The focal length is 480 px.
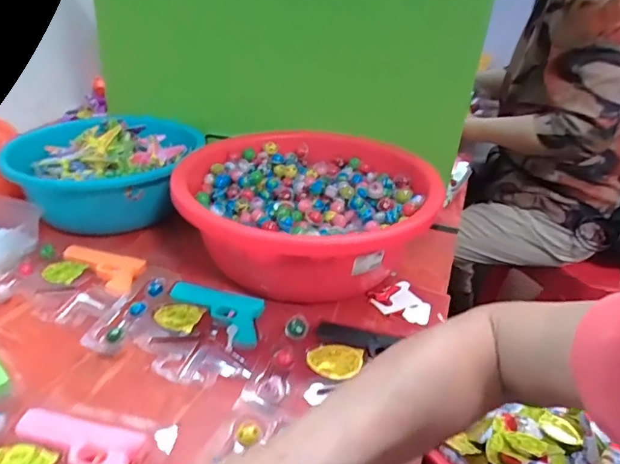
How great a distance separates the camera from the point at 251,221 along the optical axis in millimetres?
575

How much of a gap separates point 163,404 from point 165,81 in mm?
594

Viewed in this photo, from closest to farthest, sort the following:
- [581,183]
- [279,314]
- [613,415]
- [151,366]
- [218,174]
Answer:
[613,415] < [151,366] < [279,314] < [218,174] < [581,183]

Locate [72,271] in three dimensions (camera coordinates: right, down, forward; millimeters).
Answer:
(-281, 46, 561)

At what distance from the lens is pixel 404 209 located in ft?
1.821

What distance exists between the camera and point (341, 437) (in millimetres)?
250

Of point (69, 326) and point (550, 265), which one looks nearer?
point (69, 326)

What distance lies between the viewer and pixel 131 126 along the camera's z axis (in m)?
0.784

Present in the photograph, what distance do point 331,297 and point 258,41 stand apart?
412 millimetres

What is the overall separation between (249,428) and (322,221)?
0.261 meters

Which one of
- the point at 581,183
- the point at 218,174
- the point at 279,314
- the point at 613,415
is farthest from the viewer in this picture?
the point at 581,183

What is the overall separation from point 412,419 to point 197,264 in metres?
0.406

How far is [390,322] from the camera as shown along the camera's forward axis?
53.3 cm

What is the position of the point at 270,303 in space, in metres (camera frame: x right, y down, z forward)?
(-0.046, 0.083, 0.553)

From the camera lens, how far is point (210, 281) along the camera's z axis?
593 millimetres

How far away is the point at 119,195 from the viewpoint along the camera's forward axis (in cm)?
62.7

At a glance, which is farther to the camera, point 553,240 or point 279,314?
point 553,240

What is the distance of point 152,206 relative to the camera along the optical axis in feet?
2.134

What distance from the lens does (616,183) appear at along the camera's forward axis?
3.218 feet

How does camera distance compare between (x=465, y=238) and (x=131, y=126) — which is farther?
(x=465, y=238)

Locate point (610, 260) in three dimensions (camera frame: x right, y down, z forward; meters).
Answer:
(0.620, 0.058, 1.020)

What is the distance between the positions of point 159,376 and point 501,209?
0.807 m

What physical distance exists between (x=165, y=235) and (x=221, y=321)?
211 mm
